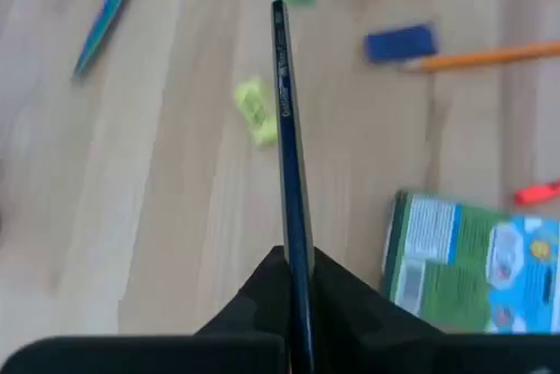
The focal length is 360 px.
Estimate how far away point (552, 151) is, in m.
0.230
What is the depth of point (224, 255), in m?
0.234
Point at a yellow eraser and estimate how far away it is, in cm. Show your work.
Pixel: (254, 100)
Endpoints: (246, 80), (268, 144)
Size in the image = sqrt((268 - 246)**2 + (144 - 80)**2) = 68 px
Physical size ~ 4.9 cm
Distance from the camera = focal length * physical size / size in the image = 360 * 4.9 / 68 = 25.9 cm
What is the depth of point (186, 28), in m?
0.267
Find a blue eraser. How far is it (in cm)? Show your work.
Pixel: (400, 44)
Endpoints: (366, 51), (432, 39)
Size in the image = sqrt((432 - 366)**2 + (51 - 39)**2) = 67 px
Physical size ~ 4.6 cm
Distance from the camera = focal length * physical size / size in the image = 360 * 4.6 / 67 = 24.7 cm
